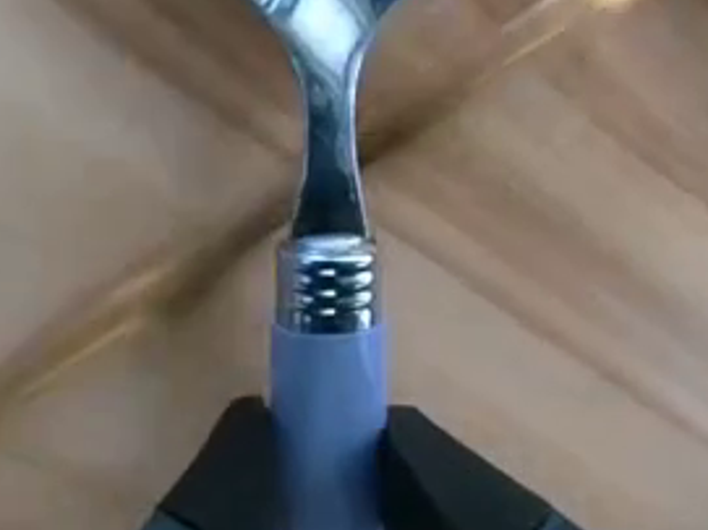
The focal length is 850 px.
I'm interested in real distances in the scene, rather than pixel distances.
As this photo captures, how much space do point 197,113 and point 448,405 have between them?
5.4 centimetres

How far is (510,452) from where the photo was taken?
0.414 feet

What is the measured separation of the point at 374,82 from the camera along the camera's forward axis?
104 mm

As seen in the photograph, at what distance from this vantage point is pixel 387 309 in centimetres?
11.5

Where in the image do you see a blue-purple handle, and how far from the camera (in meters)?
(327, 481), 0.094 meters

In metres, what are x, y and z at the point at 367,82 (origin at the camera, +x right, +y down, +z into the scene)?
(0.001, -0.022, 0.104)

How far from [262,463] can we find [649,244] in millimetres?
64

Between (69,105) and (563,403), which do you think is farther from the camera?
(563,403)

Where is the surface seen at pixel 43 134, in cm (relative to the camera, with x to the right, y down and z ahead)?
(-3.7, -1.6, 9.9)

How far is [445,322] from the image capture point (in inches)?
4.60

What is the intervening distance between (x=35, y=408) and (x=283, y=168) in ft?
0.15

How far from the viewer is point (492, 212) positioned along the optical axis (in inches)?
4.45

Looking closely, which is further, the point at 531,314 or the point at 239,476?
the point at 531,314

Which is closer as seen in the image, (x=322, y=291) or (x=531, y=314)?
(x=322, y=291)

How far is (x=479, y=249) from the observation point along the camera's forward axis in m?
0.11

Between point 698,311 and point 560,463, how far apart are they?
29 mm

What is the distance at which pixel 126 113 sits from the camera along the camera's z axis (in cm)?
10.0

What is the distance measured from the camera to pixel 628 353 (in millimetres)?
124
